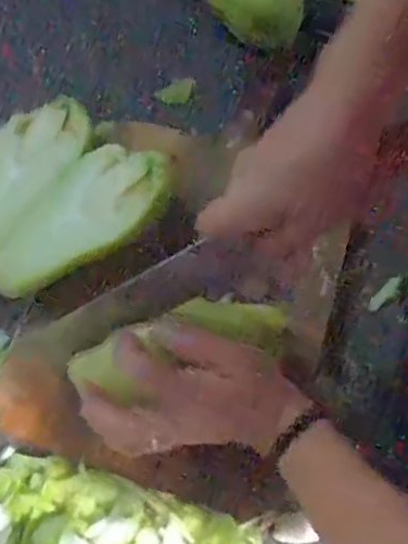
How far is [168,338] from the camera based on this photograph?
0.401 metres

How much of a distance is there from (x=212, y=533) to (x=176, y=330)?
0.169 m

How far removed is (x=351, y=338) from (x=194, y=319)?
0.104m

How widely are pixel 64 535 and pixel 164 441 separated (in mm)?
106

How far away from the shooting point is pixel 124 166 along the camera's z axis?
489 millimetres

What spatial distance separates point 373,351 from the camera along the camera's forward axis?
400 mm

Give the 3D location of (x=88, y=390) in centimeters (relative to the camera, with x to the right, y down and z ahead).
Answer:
(-7.7, 7.8, 40.3)

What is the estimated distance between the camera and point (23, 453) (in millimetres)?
482

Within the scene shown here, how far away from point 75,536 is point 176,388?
5.54 inches

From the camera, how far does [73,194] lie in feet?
1.619

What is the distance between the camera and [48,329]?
1.532ft

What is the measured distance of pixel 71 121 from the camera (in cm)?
53.1

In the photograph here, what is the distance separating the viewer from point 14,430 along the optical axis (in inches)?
18.29

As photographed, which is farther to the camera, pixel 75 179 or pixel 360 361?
pixel 75 179

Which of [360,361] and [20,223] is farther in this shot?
[20,223]

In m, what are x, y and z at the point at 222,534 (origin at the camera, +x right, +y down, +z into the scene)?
(0.014, 0.197, 0.462)

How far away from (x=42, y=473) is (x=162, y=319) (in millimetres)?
170

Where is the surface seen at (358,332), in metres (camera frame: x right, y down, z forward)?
(0.101, 0.040, 0.403)

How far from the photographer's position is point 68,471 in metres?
0.474

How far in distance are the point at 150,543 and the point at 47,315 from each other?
0.187m
